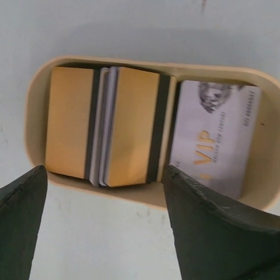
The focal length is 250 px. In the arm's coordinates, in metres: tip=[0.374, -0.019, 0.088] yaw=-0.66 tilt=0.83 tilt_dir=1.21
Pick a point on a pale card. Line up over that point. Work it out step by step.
Pale card: at (214, 137)
Where the gripper would land: (120, 159)
Gap right in the picture ≈ 0.066 m
Gap up in the picture ≈ 0.017 m
Picture right, in the arm's axes = (cos(yaw), sin(yaw)) = (cos(-0.66), sin(-0.66)) = (0.790, -0.613)
Picture up, in the arm's axes = (-sin(yaw), cos(yaw)) = (0.613, 0.790)
Move = gap right * picture right + gap up * picture up = 0.066 * (0.790, -0.613) + 0.017 * (0.613, 0.790) = (0.063, -0.027) m
New position = tip + move = (0.374, -0.019) + (0.063, -0.027) = (0.437, -0.046) m
Length of the move = sqrt(0.063^2 + (-0.027)^2) = 0.069 m
Lined up before the move (within 0.02 m)? 0.069 >= 0.02, so no
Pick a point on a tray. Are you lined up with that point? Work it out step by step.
Tray: at (34, 116)
Where the gripper would land: (120, 159)
Gap right in the picture ≈ -0.074 m
Gap up in the picture ≈ 0.033 m
Picture right, in the arm's axes = (cos(yaw), sin(yaw)) = (cos(-0.66), sin(-0.66)) = (0.790, -0.613)
Picture up, in the arm's axes = (-sin(yaw), cos(yaw)) = (0.613, 0.790)
Move = gap right * picture right + gap up * picture up = -0.074 * (0.790, -0.613) + 0.033 * (0.613, 0.790) = (-0.038, 0.071) m
New position = tip + move = (0.374, -0.019) + (-0.038, 0.071) = (0.336, 0.052) m
Length of the move = sqrt((-0.038)^2 + 0.071^2) = 0.081 m
Lined up (within 0.02 m)? 0.081 >= 0.02, so no
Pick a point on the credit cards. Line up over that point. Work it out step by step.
Credit cards: at (107, 123)
Where the gripper would land: (120, 159)
Gap right in the picture ≈ -0.010 m
Gap up in the picture ≈ 0.028 m
Picture right, in the arm's axes = (cos(yaw), sin(yaw)) = (cos(-0.66), sin(-0.66)) = (0.790, -0.613)
Picture up, in the arm's axes = (-sin(yaw), cos(yaw)) = (0.613, 0.790)
Move = gap right * picture right + gap up * picture up = -0.010 * (0.790, -0.613) + 0.028 * (0.613, 0.790) = (0.009, 0.028) m
New position = tip + move = (0.374, -0.019) + (0.009, 0.028) = (0.383, 0.009) m
Length of the move = sqrt(0.009^2 + 0.028^2) = 0.029 m
Lined up before the move (within 0.02 m)? 0.029 >= 0.02, so no
